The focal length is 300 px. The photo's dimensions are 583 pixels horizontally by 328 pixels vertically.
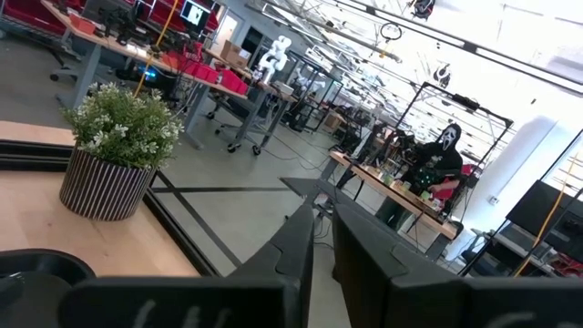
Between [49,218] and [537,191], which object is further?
[537,191]

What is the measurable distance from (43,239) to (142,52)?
8.610 feet

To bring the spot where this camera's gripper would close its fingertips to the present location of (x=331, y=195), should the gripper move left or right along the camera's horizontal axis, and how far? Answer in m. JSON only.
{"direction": "right", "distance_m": 0.363}

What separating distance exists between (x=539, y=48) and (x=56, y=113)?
17.682ft

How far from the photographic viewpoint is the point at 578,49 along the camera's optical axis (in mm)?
3444

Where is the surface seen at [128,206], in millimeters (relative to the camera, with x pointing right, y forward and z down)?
(-297, 526, 75)

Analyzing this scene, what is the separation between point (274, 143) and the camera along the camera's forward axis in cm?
532.9

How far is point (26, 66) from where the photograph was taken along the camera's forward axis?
9.963 feet

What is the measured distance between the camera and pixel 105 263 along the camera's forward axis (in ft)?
1.416

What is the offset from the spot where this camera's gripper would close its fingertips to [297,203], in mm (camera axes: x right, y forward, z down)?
(49, 3455, 453)

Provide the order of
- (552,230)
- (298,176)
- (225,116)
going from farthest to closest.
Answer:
(225,116), (298,176), (552,230)

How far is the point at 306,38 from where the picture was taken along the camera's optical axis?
5.430 meters

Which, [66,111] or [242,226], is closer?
[66,111]

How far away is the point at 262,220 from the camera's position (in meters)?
2.770

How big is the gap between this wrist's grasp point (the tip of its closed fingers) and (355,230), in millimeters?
30

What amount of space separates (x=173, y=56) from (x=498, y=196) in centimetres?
477.6

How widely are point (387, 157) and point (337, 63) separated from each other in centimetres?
324.2

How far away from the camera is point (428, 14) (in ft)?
13.592

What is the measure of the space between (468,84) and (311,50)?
8.931 ft

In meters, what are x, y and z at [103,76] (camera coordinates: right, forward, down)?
(-2.168, 3.314, -1.017)

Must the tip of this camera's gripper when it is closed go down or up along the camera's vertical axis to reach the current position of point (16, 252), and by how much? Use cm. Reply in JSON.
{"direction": "down", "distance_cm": 9.0}

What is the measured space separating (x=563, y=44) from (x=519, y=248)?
2.704m

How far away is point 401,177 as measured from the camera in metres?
2.595

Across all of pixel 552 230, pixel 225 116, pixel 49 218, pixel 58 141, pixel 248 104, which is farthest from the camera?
pixel 225 116

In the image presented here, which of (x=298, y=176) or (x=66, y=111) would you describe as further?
(x=298, y=176)

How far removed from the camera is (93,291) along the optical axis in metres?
0.034

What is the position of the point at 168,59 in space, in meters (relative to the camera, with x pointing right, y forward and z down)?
(-1.239, 2.910, -1.054)
